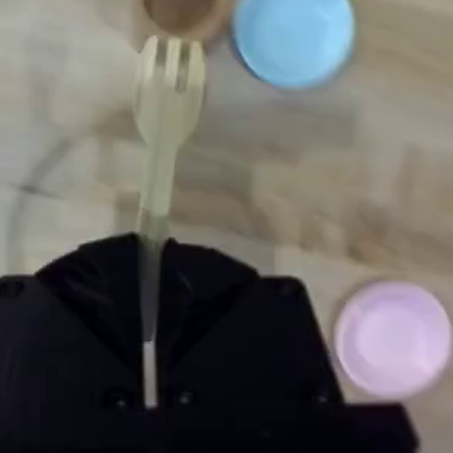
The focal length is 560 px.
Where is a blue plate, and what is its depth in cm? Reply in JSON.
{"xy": [293, 19], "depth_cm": 37.4}
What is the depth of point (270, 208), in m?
0.38
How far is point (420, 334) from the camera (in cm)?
38.5
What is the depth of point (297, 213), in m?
0.38
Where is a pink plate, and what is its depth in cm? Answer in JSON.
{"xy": [394, 335], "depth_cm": 38.6}
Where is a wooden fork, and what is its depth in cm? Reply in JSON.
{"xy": [170, 60], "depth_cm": 19.4}
